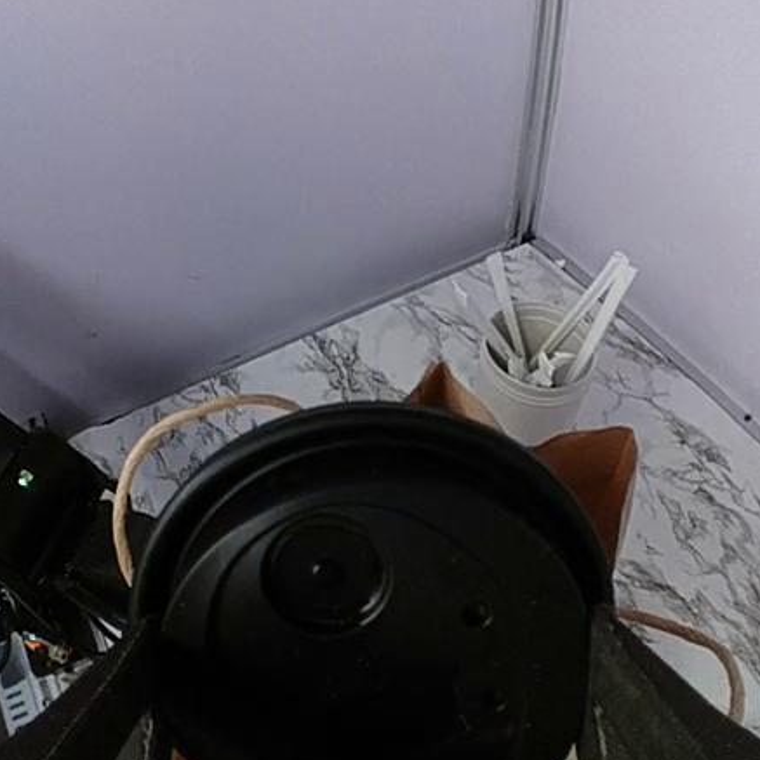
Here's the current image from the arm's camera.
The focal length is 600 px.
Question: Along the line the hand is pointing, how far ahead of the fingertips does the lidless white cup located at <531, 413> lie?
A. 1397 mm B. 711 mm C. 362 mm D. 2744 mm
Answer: C

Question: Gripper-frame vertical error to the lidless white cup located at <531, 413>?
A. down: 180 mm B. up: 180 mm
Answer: A

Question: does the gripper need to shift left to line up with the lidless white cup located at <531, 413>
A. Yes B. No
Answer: B

